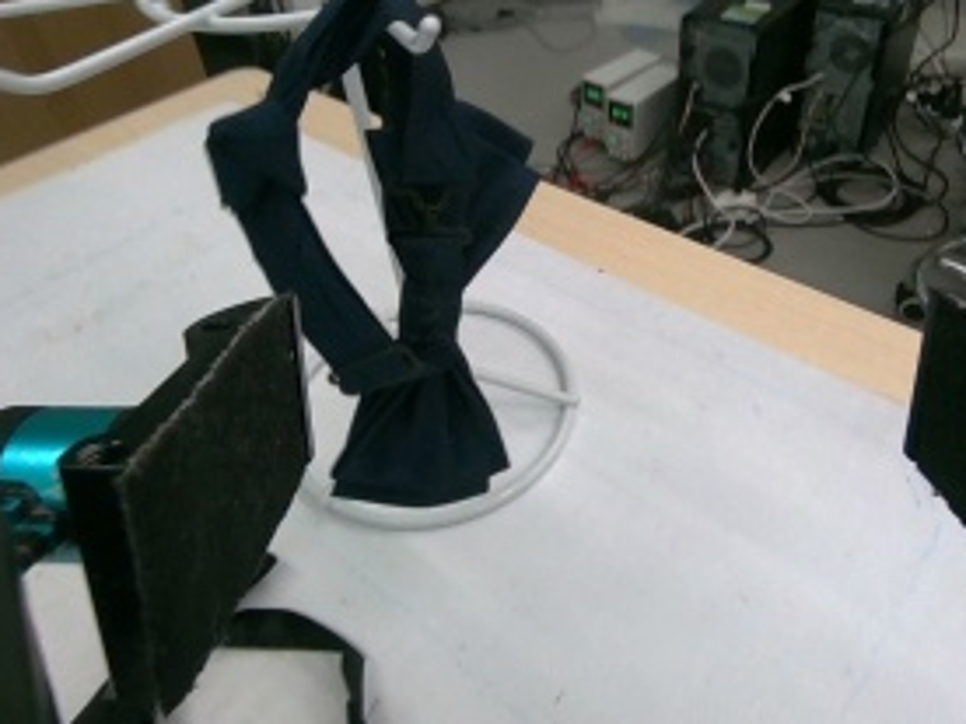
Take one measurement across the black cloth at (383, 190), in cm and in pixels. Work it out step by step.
Real size ~ 12.7 cm
Edge pixels: (318, 20), (491, 474)
Size in the image = sqrt((491 - 318)**2 + (474 - 20)**2) = 486 px
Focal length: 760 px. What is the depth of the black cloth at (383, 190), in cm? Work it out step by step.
Depth = focal length * real size / size in the image = 760 * 12.7 / 486 = 19.9 cm
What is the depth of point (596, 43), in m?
2.335
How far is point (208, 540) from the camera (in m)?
0.074
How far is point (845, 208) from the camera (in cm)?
152.2
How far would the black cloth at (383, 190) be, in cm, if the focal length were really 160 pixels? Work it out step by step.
Depth = focal length * real size / size in the image = 160 * 12.7 / 486 = 4.2 cm
